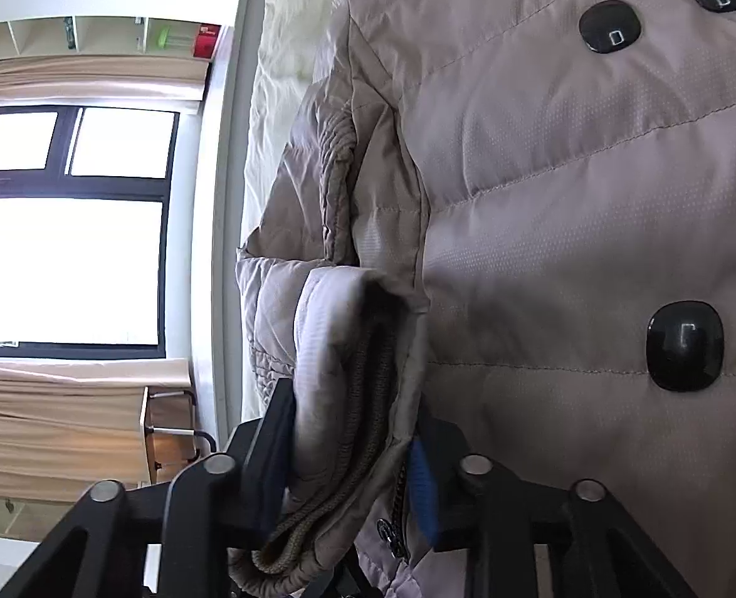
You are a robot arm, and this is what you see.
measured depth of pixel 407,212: 19.6 centimetres
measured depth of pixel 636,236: 10.1 centimetres
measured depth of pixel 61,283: 187.6 centimetres
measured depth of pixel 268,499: 7.8 centimetres
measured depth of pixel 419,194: 19.3 centimetres
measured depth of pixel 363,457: 10.7 centimetres
